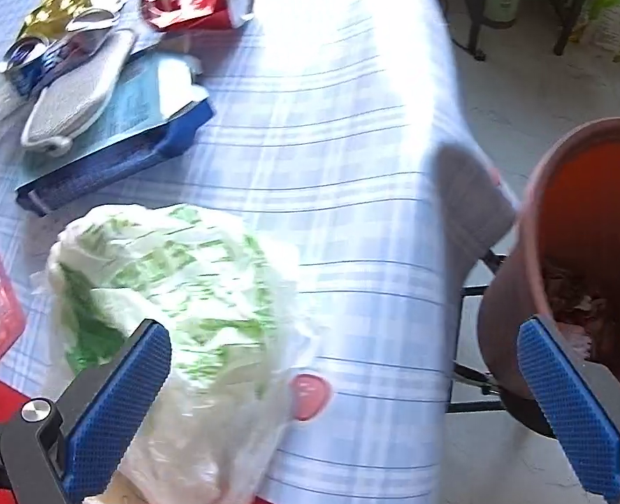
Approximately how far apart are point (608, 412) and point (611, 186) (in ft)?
1.169

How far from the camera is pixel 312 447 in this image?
190mm

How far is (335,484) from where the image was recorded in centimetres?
18.1

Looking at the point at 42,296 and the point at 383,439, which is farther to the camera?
the point at 42,296

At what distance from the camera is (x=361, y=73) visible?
277 millimetres

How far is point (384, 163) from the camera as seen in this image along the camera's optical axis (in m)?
0.235

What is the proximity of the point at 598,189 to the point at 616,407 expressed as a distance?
34.7cm

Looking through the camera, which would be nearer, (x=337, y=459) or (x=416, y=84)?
(x=337, y=459)

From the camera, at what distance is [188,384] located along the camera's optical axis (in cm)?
17.3

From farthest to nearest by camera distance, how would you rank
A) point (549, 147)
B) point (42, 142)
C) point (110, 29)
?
1. point (549, 147)
2. point (110, 29)
3. point (42, 142)

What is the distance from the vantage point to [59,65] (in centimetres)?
31.3

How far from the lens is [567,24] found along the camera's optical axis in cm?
104.3

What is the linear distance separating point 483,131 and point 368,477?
1104mm

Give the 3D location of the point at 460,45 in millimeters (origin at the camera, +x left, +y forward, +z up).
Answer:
(-479, 1203, 655)

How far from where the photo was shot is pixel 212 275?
0.633 feet

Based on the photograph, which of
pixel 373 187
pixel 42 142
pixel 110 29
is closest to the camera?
pixel 373 187

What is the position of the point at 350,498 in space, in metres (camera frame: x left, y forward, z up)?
(-0.017, 0.179, -0.117)

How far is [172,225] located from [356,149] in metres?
0.118

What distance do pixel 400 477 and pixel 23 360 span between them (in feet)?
0.872

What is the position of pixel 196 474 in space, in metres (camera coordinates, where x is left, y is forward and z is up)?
(0.051, 0.168, -0.100)

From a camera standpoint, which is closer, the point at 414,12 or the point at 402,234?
the point at 402,234

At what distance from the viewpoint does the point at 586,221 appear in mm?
368

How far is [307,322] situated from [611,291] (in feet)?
1.374
